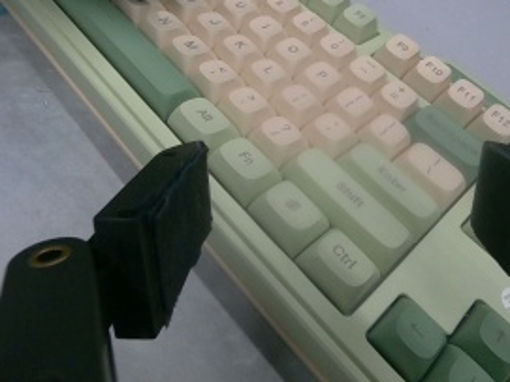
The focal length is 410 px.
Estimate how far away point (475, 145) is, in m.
0.17
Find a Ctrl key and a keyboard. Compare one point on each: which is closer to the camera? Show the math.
Ctrl key: at (334, 264), depth ~ 12.4 cm
Keyboard: at (247, 63), depth ~ 17.4 cm
Compare the depths: 12.4 < 17.4
Closer to the camera: Ctrl key
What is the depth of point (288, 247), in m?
0.13
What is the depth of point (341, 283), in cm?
12.2
